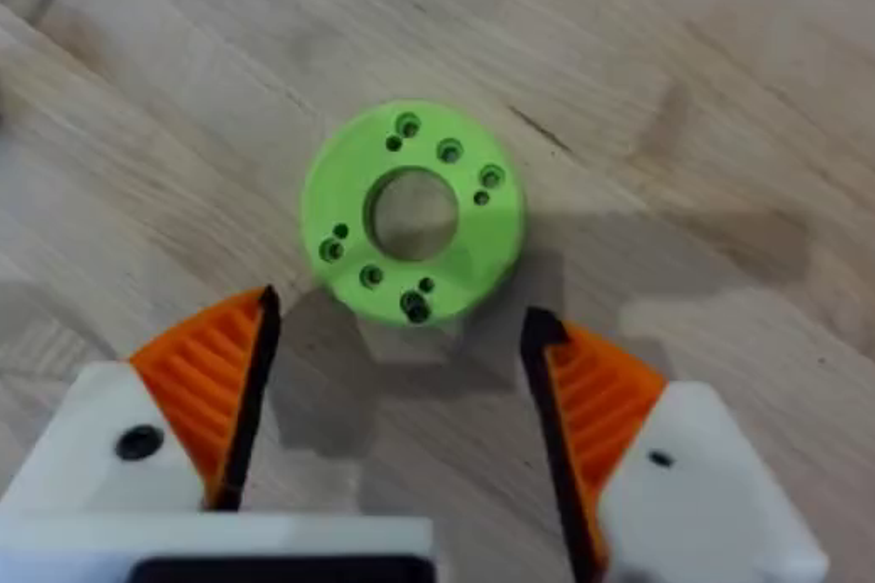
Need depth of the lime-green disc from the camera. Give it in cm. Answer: 24.7
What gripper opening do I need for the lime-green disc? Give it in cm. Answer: 8.5
